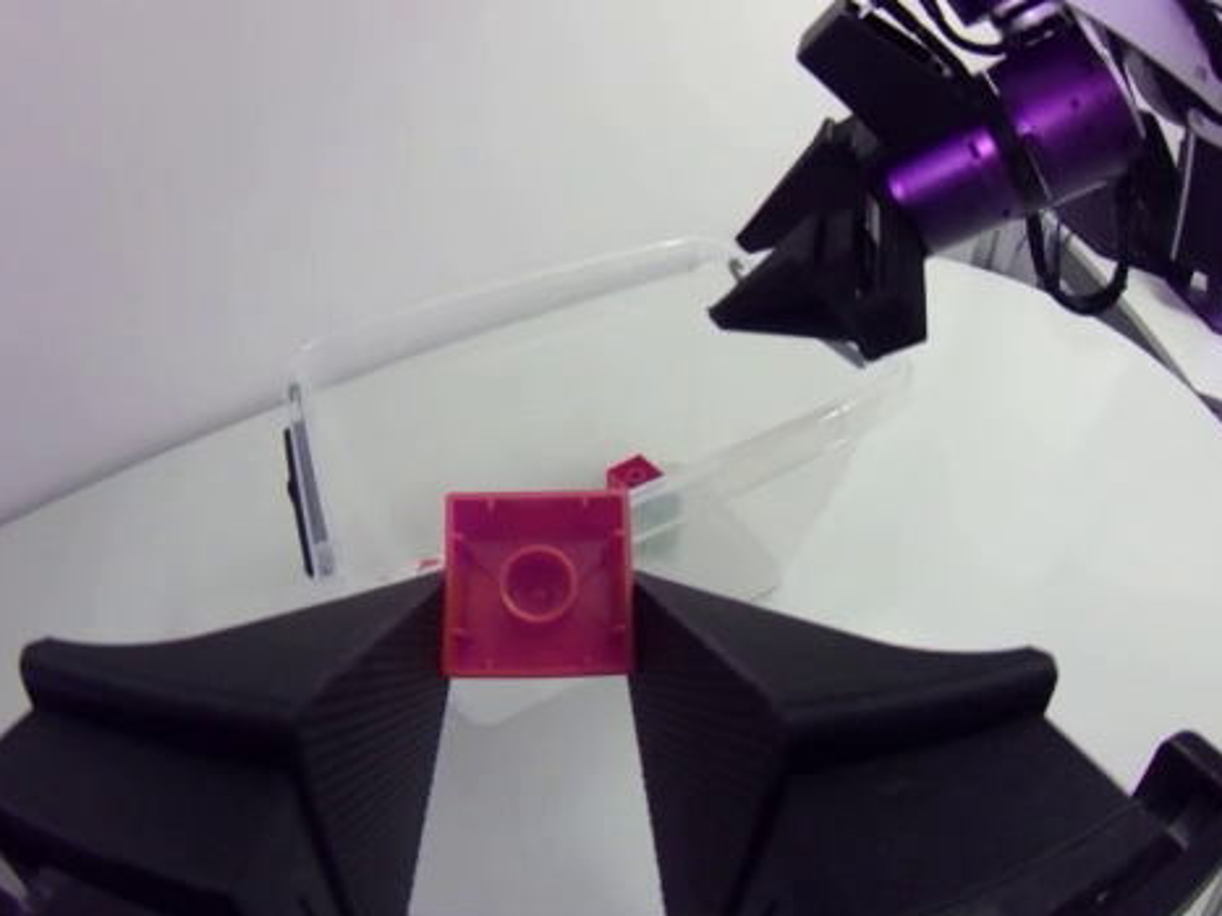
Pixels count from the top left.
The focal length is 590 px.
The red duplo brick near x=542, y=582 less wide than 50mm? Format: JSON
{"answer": true}
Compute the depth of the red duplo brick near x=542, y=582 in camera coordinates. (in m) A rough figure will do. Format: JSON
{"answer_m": 0.10}
